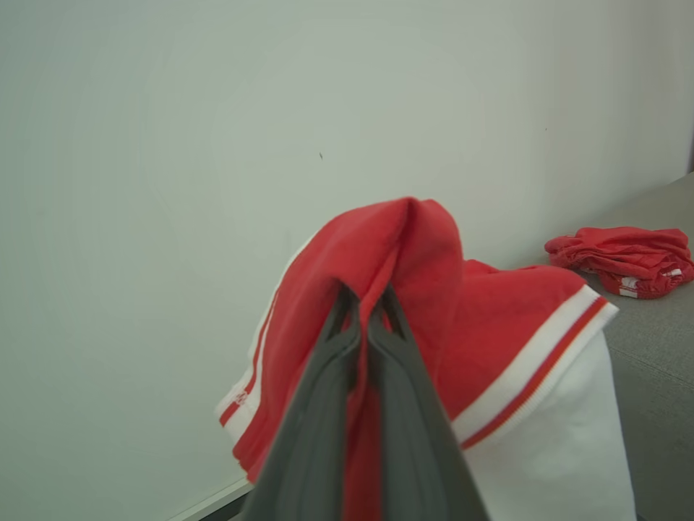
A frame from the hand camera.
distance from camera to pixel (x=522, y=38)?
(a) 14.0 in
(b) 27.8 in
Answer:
(b)
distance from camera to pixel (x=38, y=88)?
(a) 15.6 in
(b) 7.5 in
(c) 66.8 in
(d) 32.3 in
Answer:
(a)
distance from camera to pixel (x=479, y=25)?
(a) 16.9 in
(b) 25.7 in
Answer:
(b)
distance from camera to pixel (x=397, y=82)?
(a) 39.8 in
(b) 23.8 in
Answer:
(b)
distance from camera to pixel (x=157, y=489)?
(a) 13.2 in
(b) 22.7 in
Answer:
(b)
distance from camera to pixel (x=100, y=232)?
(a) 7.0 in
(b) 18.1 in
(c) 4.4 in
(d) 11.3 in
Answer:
(b)
